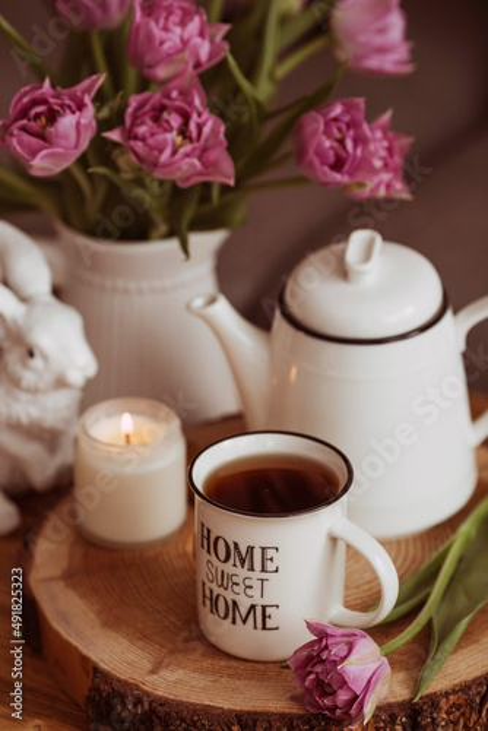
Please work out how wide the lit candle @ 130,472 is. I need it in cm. 6.4 cm
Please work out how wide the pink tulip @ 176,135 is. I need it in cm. 7.2 cm
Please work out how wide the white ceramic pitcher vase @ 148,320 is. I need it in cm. 15.8 cm
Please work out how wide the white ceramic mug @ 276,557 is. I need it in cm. 9.5 cm
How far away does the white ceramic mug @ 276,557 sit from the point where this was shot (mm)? 805 mm
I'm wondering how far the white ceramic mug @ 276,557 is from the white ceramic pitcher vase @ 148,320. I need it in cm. 25.7 cm
